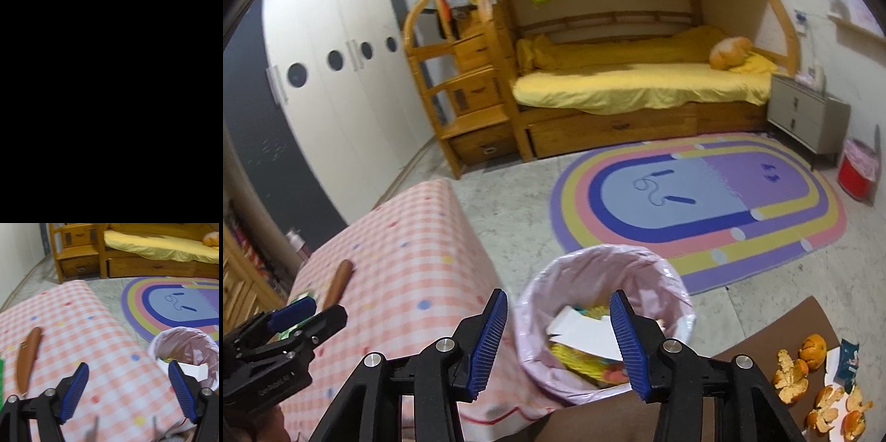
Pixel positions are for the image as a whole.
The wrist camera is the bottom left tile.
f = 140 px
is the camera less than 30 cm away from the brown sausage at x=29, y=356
yes

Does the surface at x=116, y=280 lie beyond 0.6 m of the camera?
yes

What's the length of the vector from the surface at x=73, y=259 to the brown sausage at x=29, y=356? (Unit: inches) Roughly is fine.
49 in

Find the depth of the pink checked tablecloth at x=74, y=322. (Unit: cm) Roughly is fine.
30 cm

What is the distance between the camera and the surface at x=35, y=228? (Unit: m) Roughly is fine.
1.49 m

